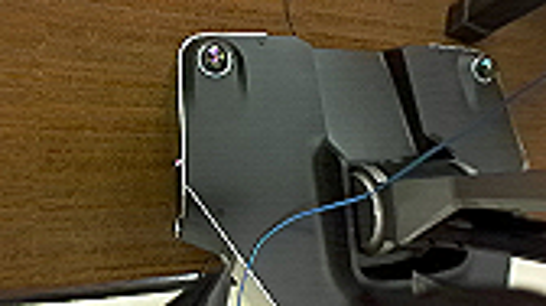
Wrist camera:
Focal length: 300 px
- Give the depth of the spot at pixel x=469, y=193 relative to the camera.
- 29 cm.
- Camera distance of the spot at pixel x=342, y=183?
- 41 cm.
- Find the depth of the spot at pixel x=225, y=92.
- 45 cm.
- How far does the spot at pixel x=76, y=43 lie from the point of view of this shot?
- 64 cm.
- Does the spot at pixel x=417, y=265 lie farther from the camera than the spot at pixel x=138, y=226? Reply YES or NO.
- NO.
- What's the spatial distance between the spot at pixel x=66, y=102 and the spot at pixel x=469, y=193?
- 73 cm.
